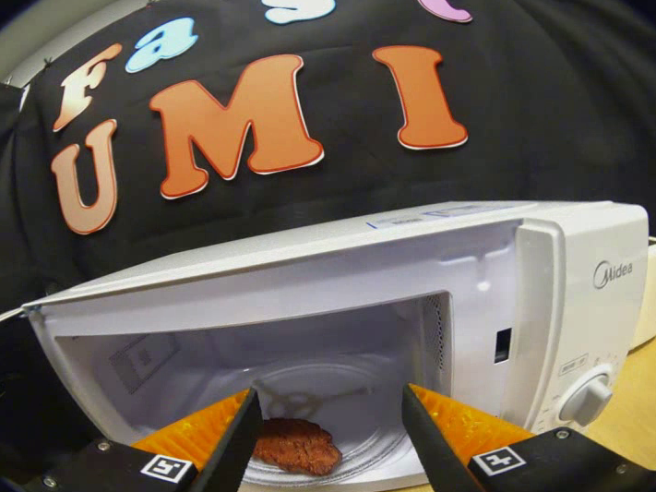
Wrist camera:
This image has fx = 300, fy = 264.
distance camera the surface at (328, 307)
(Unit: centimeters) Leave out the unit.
14.5
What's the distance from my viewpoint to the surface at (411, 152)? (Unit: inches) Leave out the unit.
23.2
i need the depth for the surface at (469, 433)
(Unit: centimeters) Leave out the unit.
8.5
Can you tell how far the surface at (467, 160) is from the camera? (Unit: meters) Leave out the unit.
0.592
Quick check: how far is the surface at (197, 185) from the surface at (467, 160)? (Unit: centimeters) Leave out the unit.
59.8
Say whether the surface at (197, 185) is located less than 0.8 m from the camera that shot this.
yep
